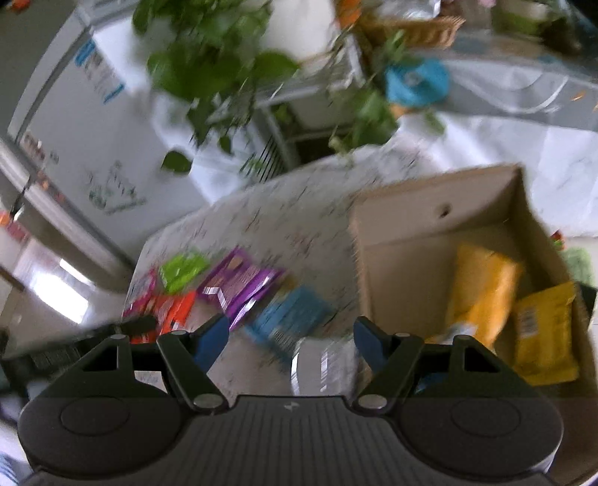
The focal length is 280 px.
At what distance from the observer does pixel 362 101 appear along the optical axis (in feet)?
1.03

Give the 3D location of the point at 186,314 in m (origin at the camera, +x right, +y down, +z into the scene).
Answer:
(-0.135, 0.077, 0.339)

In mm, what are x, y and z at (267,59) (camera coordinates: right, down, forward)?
(-27, -233, 271)

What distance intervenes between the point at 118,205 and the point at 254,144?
361mm

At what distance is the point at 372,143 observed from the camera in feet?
1.25

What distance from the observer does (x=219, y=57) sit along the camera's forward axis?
0.916 ft

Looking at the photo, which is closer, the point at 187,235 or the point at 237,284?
the point at 237,284

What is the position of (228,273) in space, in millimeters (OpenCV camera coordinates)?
(-75, 22, 336)

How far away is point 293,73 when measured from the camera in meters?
0.27

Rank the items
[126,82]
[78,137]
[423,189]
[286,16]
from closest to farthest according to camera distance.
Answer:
[423,189], [286,16], [126,82], [78,137]

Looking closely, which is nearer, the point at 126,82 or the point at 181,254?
the point at 126,82

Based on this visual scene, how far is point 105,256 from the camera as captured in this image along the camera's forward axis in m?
0.79

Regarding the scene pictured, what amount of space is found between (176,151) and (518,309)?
45.9cm

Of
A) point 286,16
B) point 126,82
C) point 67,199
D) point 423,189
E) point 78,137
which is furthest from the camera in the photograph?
point 67,199

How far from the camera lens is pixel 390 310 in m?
0.25

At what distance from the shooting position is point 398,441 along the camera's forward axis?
0.04 metres

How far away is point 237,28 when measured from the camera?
9.49 inches

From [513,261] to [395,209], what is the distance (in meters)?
0.15

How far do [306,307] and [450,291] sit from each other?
149mm

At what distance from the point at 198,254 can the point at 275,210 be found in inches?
5.41

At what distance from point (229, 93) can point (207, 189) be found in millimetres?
191

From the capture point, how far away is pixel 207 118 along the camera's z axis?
0.35m

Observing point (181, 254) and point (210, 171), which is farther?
point (210, 171)
